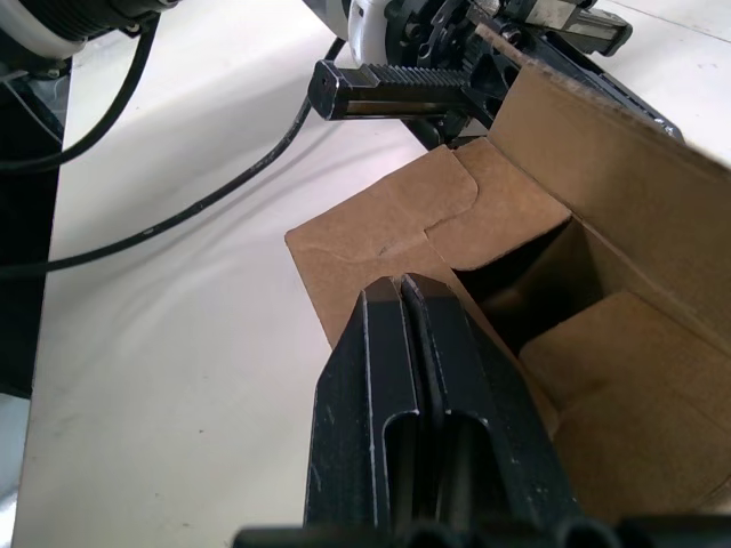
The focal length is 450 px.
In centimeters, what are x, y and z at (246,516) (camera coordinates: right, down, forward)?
(-3.8, 7.8, 14.0)

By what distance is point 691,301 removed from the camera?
0.276ft

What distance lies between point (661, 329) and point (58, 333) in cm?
24.8

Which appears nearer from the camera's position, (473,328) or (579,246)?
(473,328)

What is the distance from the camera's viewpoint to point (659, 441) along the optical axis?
0.077 meters

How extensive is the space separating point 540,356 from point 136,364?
0.564 feet

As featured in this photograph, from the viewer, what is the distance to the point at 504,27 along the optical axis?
0.450ft

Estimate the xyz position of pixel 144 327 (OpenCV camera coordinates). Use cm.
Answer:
(-10.2, 2.6, 20.5)

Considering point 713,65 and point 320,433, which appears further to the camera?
point 713,65

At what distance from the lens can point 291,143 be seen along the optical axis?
25.4 centimetres

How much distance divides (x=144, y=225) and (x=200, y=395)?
0.397 feet

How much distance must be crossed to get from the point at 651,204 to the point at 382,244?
0.201 ft

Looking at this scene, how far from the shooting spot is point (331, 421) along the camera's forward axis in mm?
61

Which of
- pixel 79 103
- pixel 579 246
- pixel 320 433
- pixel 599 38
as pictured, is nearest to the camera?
pixel 320 433

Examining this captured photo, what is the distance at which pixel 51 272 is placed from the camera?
0.244 metres

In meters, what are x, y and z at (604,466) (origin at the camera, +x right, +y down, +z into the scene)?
(0.042, 0.035, 0.078)

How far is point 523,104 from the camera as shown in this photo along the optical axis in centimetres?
11.3

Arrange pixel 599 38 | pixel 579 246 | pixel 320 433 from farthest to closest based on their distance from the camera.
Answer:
pixel 599 38 → pixel 579 246 → pixel 320 433

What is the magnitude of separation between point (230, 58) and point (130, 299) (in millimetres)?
217

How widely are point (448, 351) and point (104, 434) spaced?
0.168 meters

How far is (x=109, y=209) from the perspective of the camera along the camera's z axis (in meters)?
0.267

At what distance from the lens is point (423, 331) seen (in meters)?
0.073
